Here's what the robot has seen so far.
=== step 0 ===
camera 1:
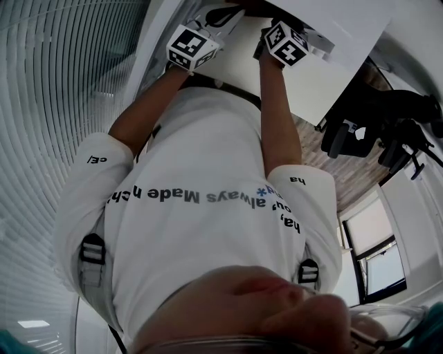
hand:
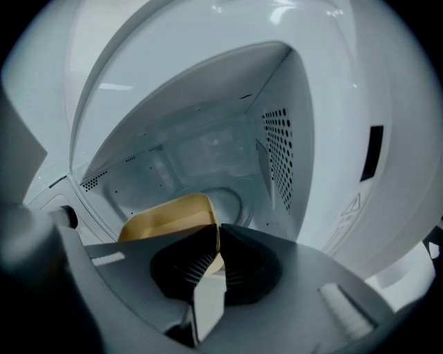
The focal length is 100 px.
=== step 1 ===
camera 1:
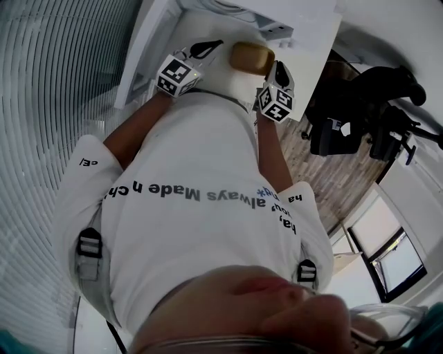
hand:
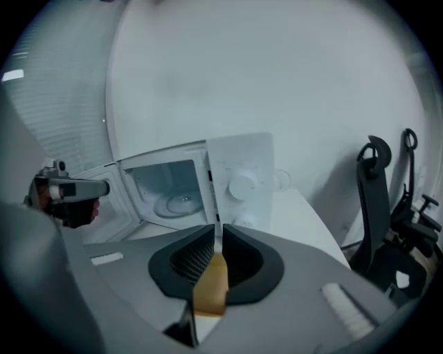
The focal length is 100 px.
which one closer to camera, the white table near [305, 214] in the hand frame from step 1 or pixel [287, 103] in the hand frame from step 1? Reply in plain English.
Measured from the camera, the closer of the white table near [305, 214] in the hand frame from step 1 and pixel [287, 103] in the hand frame from step 1 is the white table near [305, 214] in the hand frame from step 1.
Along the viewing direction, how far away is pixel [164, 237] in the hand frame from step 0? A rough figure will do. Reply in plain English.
Pixel [164, 237] in the hand frame from step 0 is at a depth of 7 cm.
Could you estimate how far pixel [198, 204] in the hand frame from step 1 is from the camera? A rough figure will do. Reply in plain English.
From the lens, pixel [198, 204] in the hand frame from step 1 is about 38 cm away.
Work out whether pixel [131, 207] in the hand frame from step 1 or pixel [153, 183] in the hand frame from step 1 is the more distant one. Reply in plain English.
Seen from the camera, of pixel [131, 207] in the hand frame from step 1 and pixel [153, 183] in the hand frame from step 1 the further one is pixel [153, 183] in the hand frame from step 1.
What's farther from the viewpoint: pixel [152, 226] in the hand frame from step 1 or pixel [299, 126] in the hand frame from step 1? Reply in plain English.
Comparing pixel [152, 226] in the hand frame from step 1 with pixel [299, 126] in the hand frame from step 1, the object at greater depth is pixel [299, 126] in the hand frame from step 1.
